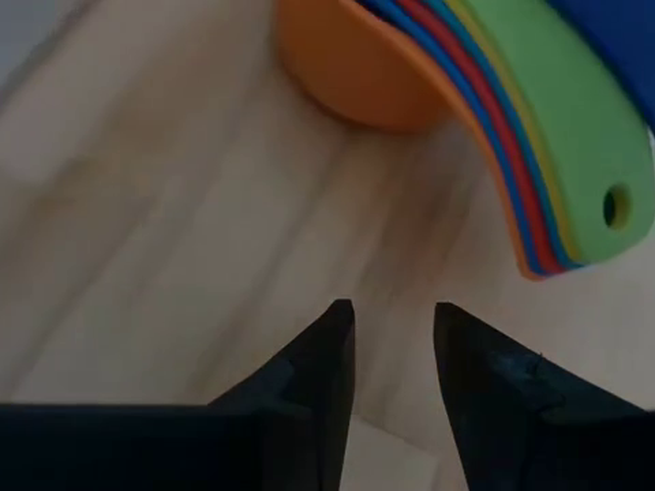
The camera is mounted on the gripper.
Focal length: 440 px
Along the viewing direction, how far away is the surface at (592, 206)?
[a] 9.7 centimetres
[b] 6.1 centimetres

a

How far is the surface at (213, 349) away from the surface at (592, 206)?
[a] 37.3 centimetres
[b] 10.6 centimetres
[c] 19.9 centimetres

b

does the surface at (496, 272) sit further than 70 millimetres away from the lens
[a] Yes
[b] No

a

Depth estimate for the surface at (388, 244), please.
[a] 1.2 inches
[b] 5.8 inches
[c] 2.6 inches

b

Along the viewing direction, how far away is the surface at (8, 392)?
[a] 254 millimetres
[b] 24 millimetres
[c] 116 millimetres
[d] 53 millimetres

c

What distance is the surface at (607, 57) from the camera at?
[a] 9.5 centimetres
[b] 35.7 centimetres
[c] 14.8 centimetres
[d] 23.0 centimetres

a

